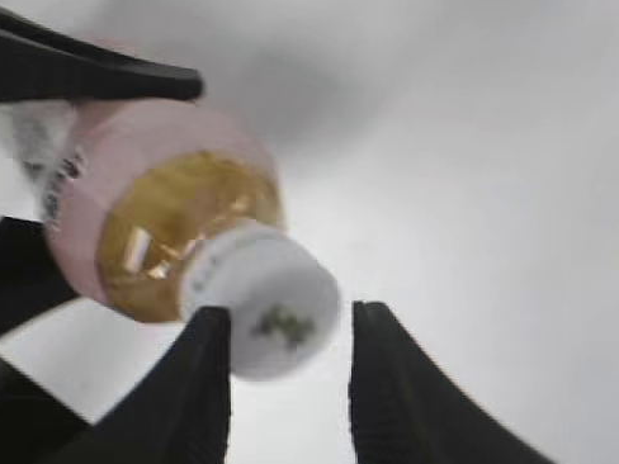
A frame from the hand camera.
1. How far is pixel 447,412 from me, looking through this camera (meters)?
0.081 m
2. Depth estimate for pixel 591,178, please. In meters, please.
0.291 m
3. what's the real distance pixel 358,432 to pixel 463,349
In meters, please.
0.212 m
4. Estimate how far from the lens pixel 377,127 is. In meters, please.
0.295 m
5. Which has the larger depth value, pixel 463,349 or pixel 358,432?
Pixel 463,349
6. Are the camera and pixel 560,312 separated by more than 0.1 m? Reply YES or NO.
YES
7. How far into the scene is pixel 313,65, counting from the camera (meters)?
0.293 m
